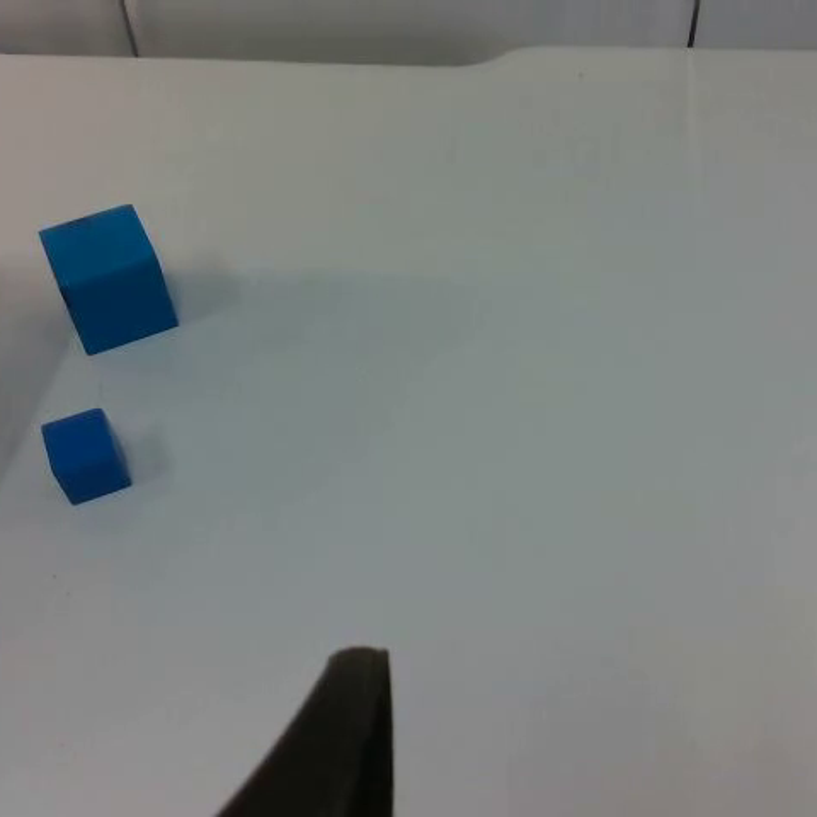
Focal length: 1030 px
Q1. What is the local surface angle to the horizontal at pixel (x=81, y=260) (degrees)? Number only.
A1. 1

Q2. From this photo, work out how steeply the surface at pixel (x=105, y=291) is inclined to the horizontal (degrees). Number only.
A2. 88

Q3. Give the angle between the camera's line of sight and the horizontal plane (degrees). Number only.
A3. 49

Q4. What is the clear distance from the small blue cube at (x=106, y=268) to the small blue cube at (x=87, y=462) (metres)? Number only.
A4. 0.064

